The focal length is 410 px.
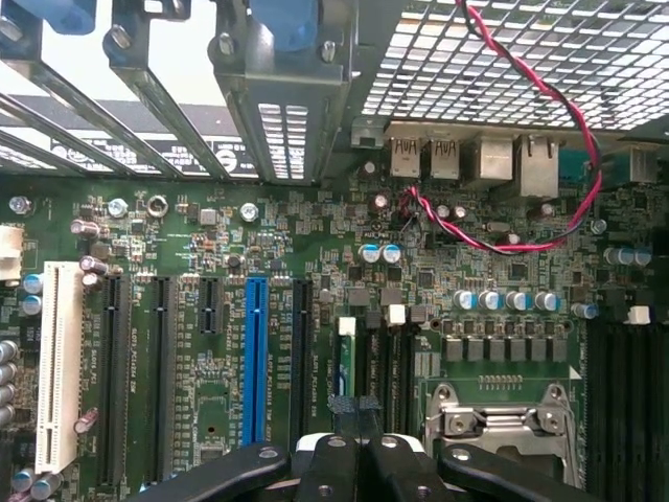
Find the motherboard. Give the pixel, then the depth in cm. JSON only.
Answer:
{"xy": [209, 251], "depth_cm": 18.9}

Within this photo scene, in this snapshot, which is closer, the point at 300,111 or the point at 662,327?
the point at 300,111

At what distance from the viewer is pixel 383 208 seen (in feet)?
0.620

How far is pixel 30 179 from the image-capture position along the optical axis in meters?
0.182

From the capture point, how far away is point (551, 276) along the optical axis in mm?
203

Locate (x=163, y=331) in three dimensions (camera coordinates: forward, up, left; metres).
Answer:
(0.179, -0.033, 0.074)

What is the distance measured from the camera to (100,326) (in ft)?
0.588

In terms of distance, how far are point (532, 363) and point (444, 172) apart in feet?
0.340

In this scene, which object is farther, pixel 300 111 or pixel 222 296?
pixel 222 296

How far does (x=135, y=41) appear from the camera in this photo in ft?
0.268

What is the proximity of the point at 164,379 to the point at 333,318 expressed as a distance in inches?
3.13

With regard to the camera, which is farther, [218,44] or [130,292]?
[130,292]

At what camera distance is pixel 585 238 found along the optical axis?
205mm

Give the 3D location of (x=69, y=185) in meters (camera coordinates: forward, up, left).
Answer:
(0.184, 0.032, 0.119)

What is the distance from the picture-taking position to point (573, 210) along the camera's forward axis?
20.5cm

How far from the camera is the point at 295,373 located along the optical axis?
185 mm

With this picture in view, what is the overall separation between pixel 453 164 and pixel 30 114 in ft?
0.506

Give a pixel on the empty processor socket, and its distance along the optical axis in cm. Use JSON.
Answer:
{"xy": [501, 424], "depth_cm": 19.2}

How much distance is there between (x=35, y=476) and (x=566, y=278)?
259 millimetres
